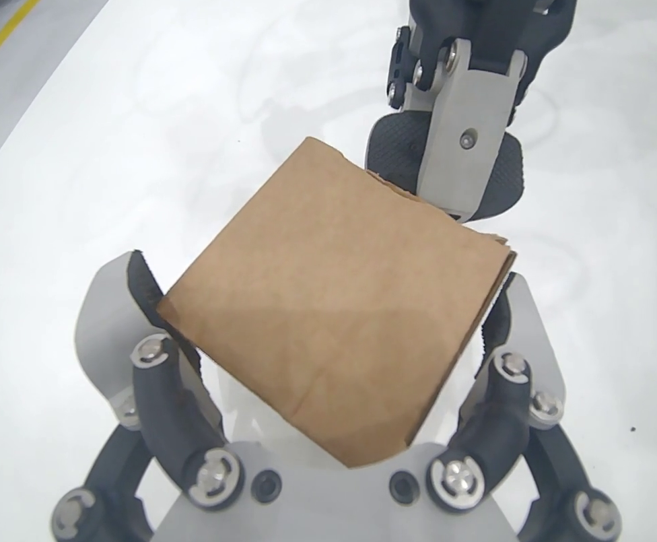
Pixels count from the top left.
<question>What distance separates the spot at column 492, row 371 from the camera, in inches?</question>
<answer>3.2</answer>
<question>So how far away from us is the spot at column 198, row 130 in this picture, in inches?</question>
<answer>8.9</answer>
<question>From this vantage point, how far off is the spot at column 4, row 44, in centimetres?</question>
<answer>135.0</answer>
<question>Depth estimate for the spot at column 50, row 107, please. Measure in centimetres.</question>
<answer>24.3</answer>
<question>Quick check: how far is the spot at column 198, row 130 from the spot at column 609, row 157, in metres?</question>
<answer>0.291</answer>
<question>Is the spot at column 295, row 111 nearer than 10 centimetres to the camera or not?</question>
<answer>no</answer>
